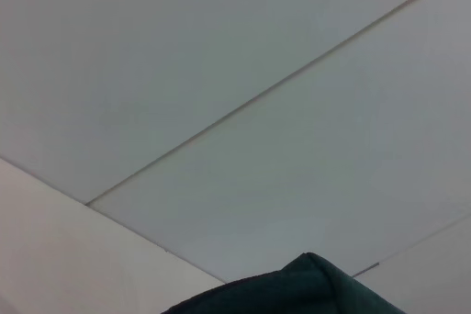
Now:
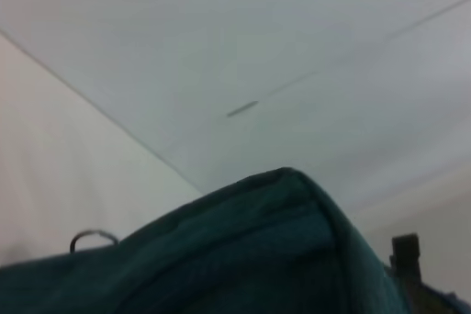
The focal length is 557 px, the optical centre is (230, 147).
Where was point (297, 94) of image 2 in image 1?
[419, 250]
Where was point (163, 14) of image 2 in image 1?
[284, 204]
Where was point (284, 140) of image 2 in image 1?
[411, 291]
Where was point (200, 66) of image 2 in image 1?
[320, 239]
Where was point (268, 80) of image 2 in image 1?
[388, 242]
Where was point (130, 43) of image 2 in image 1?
[255, 230]
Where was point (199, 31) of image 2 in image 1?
[317, 213]
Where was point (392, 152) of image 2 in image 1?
out of view
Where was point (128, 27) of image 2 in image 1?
[253, 218]
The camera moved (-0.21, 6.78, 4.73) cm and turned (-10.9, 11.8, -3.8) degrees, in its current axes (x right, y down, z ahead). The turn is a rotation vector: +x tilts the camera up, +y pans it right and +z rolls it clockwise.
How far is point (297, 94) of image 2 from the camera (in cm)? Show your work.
Same point in image 1: (419, 250)
Lens distortion: small
With the camera's turn undone = (419, 250) rotated by (10.9, -11.8, 3.8) degrees = (292, 148)
Disparity in y = 148 - 94 = 54 px
Pixels from centre = 148 - 147 = 1 px
Depth = (focal length * move down - pixels from centre * move ahead) / disparity = (557 * 6.78 - 1 * 4.73) / 54 = (3776.46 - 4.73) / 54 = 3771.73 / 54 = 69.8 cm
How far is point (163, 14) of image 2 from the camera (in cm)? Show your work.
Same point in image 1: (284, 204)
Lens distortion: small
With the camera's turn undone = (284, 204) rotated by (10.9, -11.8, 3.8) degrees = (168, 97)
Disparity in y = 97 - 14 = 83 px
Pixels from centre = 97 - 147 = -50 px
Depth = (focal length * move down - pixels from centre * move ahead) / disparity = (557 * 6.78 - (-50) * 4.73) / 83 = (3776.46 - (-236.5)) / 83 = 4012.96 / 83 = 48.3 cm
